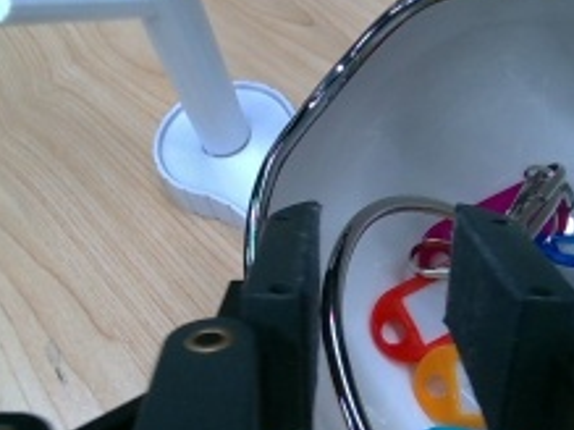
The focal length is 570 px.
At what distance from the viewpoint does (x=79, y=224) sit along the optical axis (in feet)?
0.787

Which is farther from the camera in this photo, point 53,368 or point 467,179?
point 53,368

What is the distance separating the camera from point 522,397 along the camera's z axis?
0.243 ft

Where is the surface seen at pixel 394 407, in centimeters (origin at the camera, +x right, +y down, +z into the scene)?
(2.9, 5.2, 14.9)

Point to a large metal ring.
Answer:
(336, 336)

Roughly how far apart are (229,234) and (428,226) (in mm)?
88

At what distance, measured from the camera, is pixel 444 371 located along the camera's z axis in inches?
5.86

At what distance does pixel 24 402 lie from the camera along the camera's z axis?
0.665ft

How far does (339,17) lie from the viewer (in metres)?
0.274

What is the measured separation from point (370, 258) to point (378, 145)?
31 mm

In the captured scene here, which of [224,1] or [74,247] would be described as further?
[224,1]

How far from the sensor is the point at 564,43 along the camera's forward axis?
0.410 feet

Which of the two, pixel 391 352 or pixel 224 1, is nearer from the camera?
pixel 391 352

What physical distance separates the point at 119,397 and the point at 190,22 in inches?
4.89

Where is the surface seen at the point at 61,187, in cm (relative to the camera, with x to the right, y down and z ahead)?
(-9.5, -1.1, 25.3)

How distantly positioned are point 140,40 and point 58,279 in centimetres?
13.2

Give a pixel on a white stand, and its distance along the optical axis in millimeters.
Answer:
(176,35), 180 millimeters

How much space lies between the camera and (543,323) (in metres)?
0.071

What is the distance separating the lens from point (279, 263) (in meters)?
0.082
